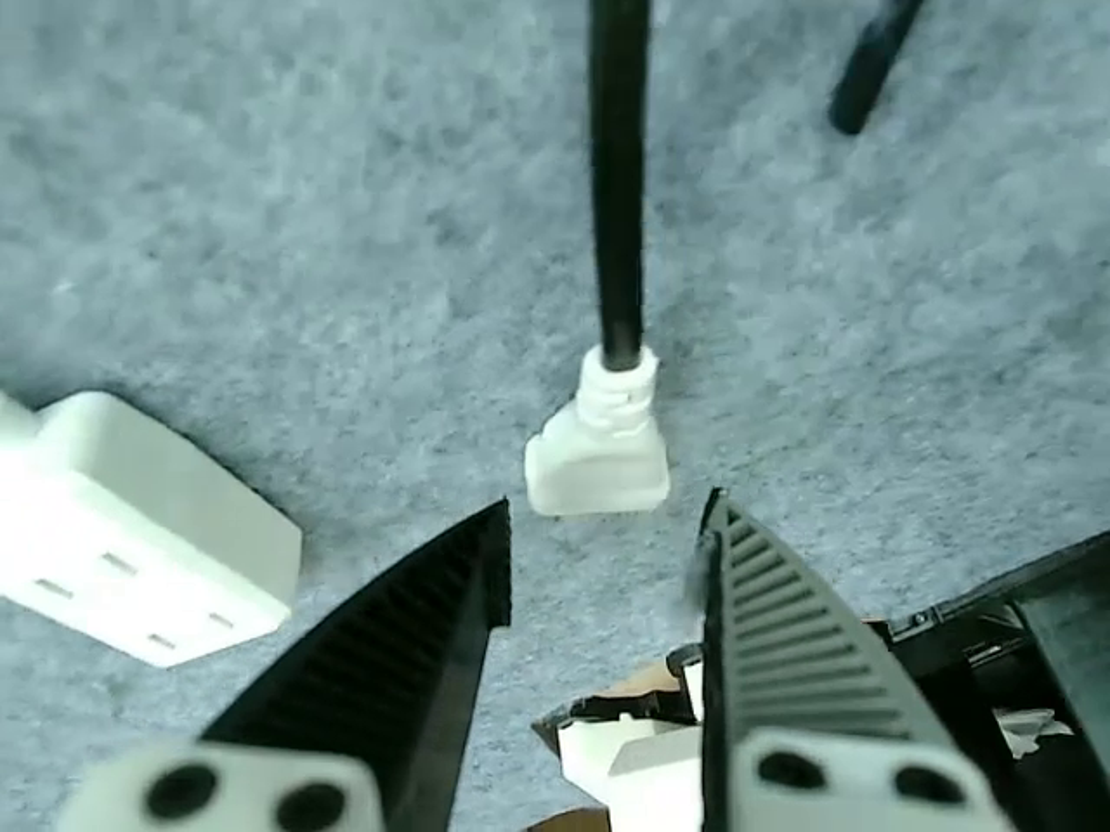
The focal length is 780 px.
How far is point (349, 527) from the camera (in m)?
0.15
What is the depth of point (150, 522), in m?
0.11
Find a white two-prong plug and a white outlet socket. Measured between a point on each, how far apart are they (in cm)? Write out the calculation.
White two-prong plug: pixel (599, 460), depth ~ 12.7 cm
White outlet socket: pixel (141, 555), depth ~ 11.3 cm
Difference in the image plane ~ 6.8 cm
Depth difference = 12.7 - 11.3 = 1.4 cm
Straight-line distance = sqrt(difference in the image plane**2 + depth difference**2) = sqrt(6.8**2 + 1.4**2) = 6.9 cm
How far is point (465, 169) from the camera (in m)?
0.09
